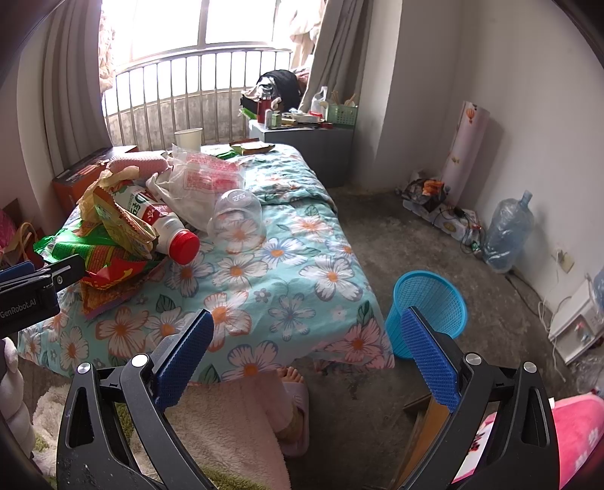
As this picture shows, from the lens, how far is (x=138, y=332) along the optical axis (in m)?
0.183

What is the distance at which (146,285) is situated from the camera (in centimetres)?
23.8

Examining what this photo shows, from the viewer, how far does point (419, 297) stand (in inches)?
28.66

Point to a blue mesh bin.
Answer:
[429, 305]

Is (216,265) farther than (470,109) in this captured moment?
No

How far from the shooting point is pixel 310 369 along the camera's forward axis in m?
0.640

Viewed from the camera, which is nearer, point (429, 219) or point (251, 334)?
point (251, 334)

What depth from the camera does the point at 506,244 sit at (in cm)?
95.0

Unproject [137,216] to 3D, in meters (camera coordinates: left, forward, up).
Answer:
(0.215, 0.231, 0.040)

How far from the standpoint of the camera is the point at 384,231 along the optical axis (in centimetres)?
118.3

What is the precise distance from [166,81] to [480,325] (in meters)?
2.953

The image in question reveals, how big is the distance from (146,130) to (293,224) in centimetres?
242.3

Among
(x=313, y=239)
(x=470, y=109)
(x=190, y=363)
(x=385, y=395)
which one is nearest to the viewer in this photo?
(x=190, y=363)

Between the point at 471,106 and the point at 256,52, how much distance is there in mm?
1970

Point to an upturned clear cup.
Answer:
(238, 219)

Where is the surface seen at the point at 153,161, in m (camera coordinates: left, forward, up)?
(0.237, 0.277, 0.131)

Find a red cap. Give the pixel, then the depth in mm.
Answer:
(184,247), 239 mm

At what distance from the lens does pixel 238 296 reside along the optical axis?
244mm

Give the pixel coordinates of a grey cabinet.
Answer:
(313, 147)

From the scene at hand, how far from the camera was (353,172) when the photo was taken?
1539 mm

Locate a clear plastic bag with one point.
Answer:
(204, 181)

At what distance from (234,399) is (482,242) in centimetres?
145.1

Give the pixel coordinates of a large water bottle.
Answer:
[508,230]
